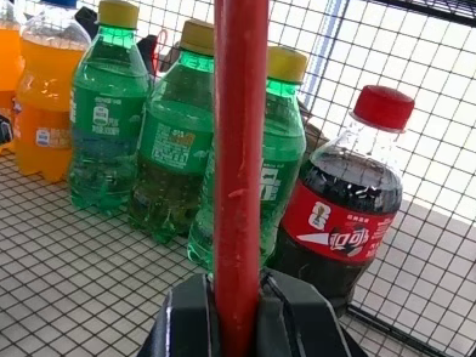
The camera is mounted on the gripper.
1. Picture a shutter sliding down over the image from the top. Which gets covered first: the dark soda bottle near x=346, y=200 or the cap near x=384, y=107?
The cap.
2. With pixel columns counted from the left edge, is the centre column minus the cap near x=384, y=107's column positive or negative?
Negative.
